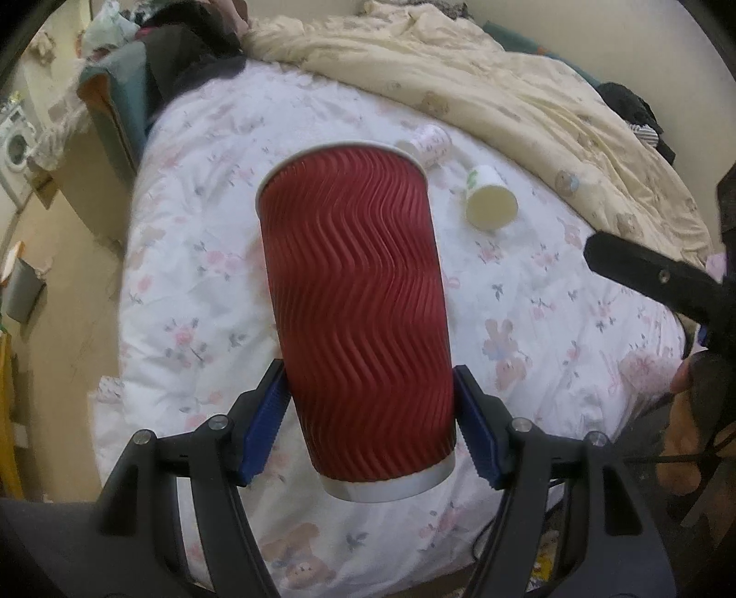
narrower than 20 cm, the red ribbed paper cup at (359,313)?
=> Yes.
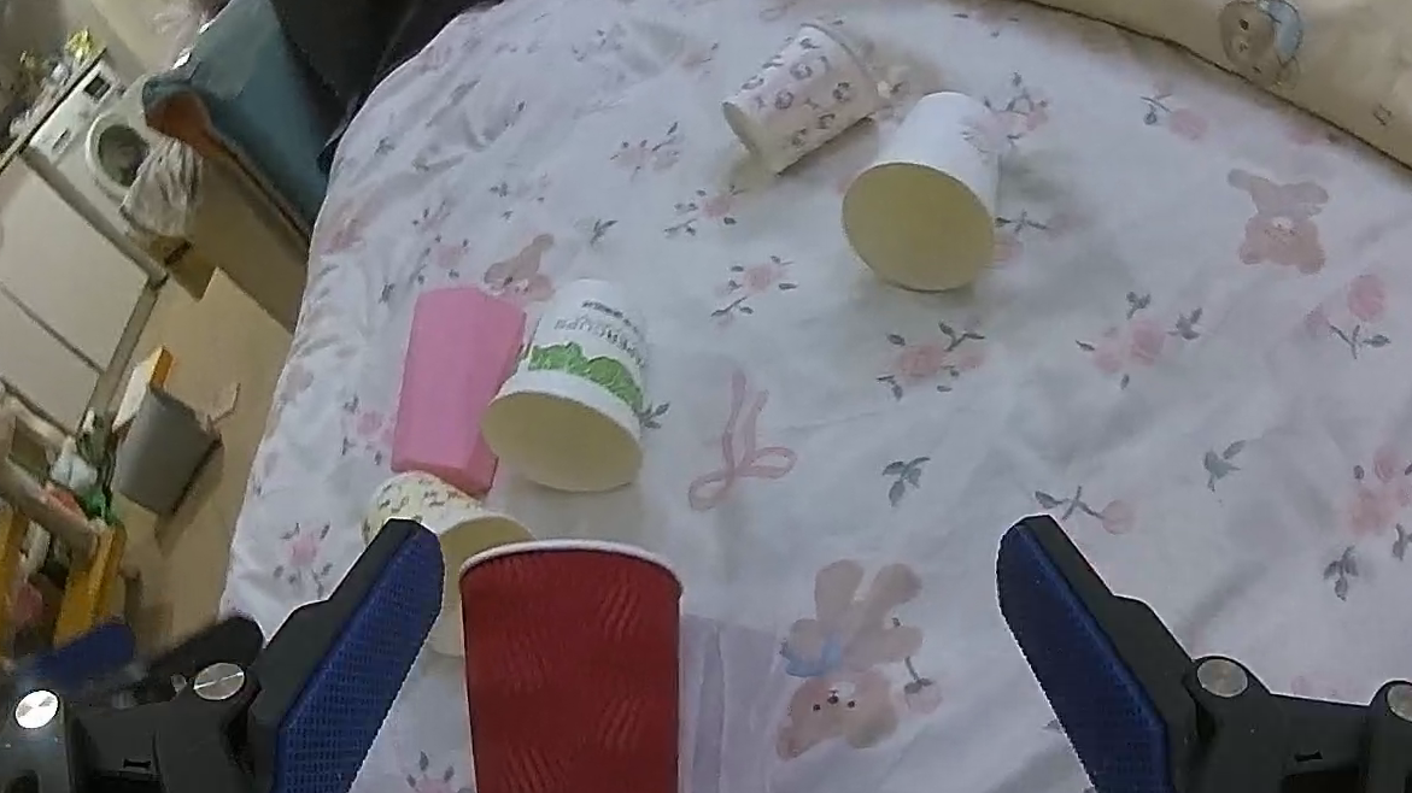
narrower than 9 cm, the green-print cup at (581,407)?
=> Yes.
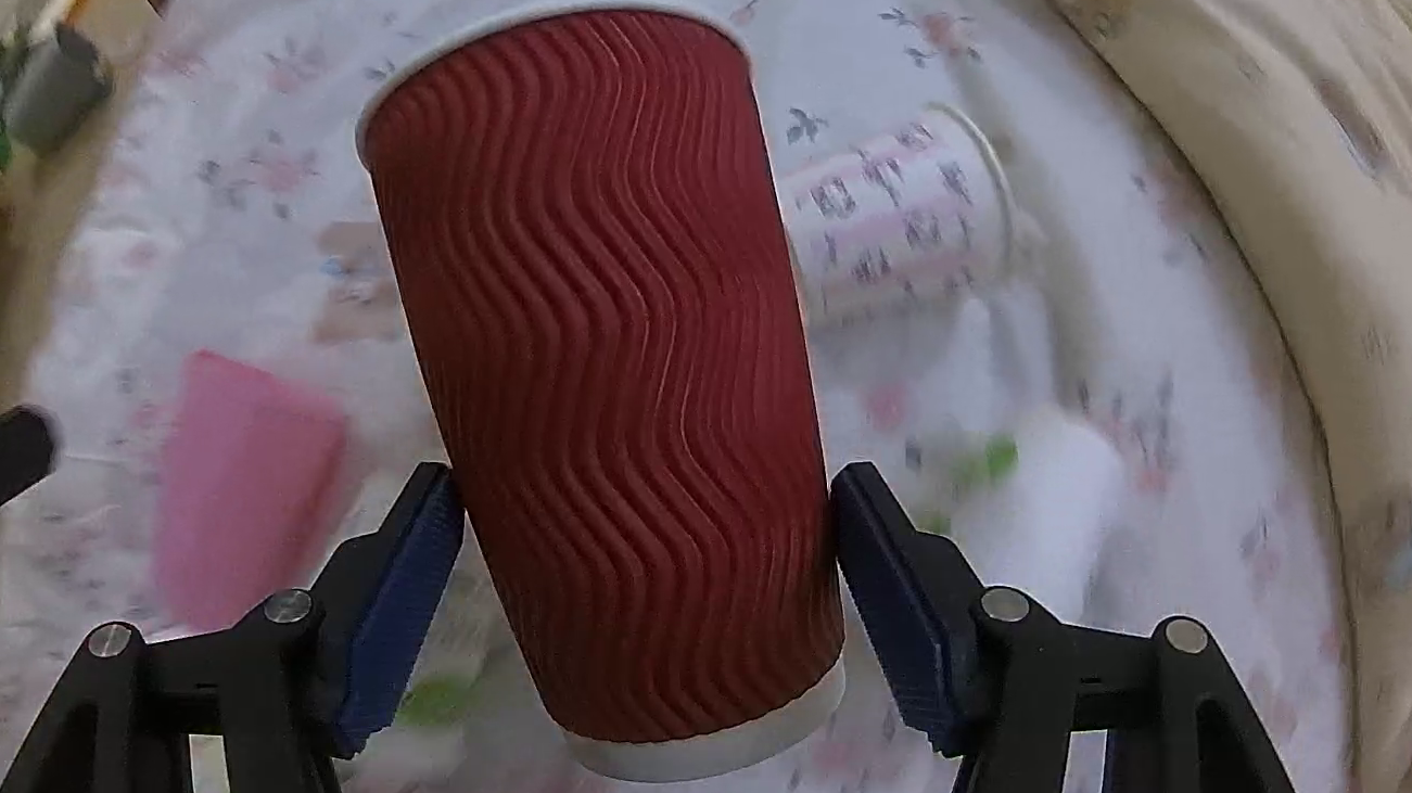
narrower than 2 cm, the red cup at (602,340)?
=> No.
